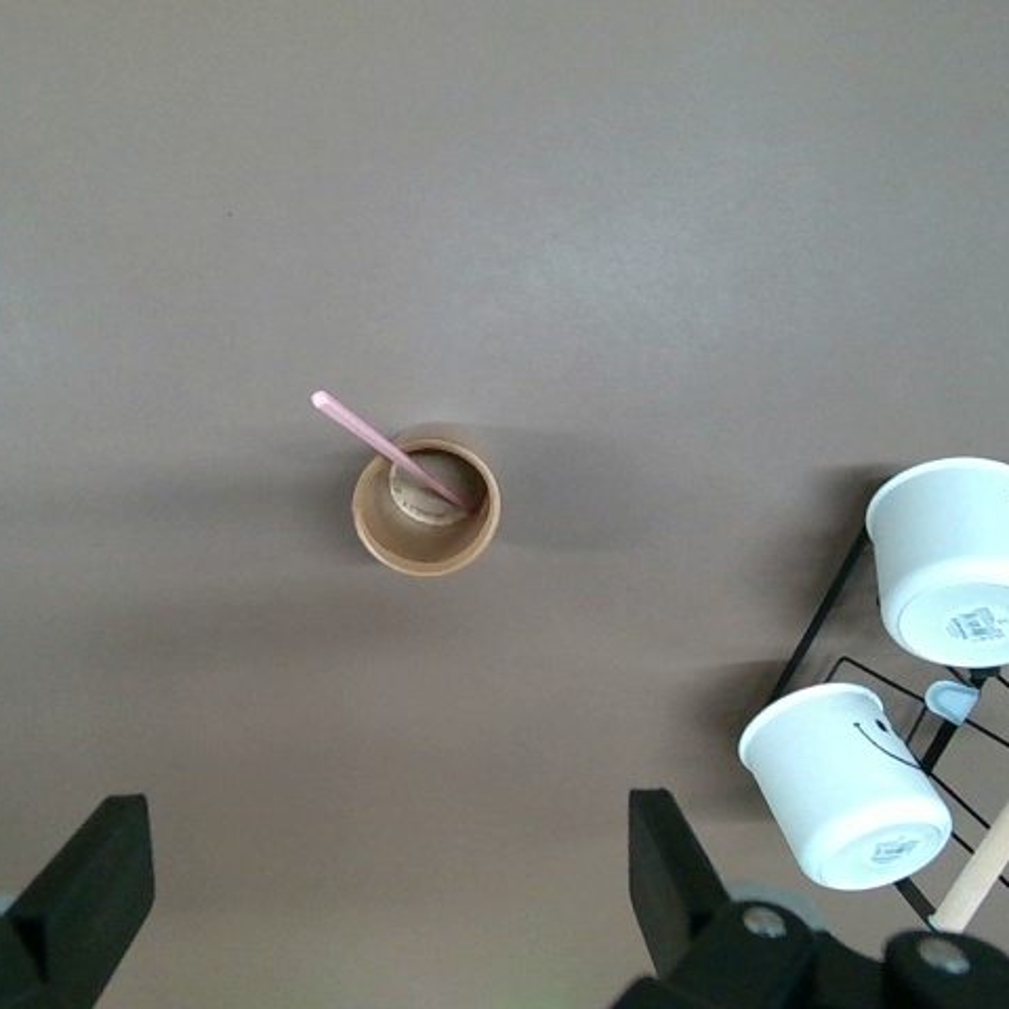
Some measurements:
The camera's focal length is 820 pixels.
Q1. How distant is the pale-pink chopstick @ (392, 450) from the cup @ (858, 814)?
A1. 32 cm

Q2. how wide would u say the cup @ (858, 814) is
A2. 8 cm

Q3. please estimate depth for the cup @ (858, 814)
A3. 43 cm

